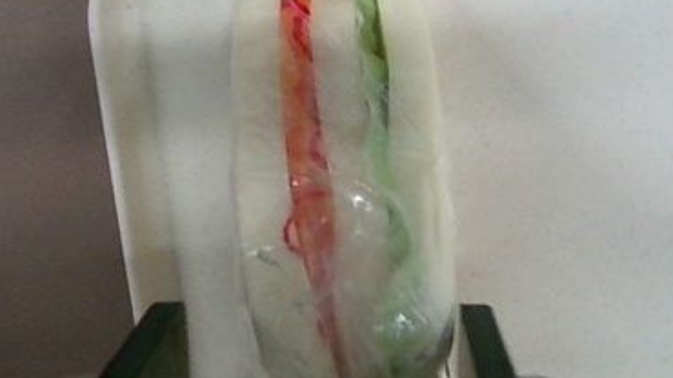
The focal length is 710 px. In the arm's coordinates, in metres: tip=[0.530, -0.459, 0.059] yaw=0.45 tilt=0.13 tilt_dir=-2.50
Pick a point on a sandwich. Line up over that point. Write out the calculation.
Sandwich: at (342, 242)
Going straight down, the gripper lands at: (325, 331)
Error right in the image ≈ 0.005 m
Error up in the image ≈ 0.025 m
Image right, in the arm's axes = (cos(yaw), sin(yaw)) = (cos(0.45), sin(0.45)) = (0.900, 0.435)
Image up, in the arm's axes = (-sin(yaw), cos(yaw)) = (-0.435, 0.900)
Move = error right · image right + error up · image up = 0.005 · (0.900, 0.435) + 0.025 · (-0.435, 0.900) = (-0.006, 0.025) m
Target = tip + move = (0.530, -0.459) + (-0.006, 0.025) = (0.524, -0.434) m
Distance to move = √((-0.006)² + 0.025²) = 0.026 m
Lined up to begin with (within 0.02 m)? 0.026 ≥ 0.02, so no
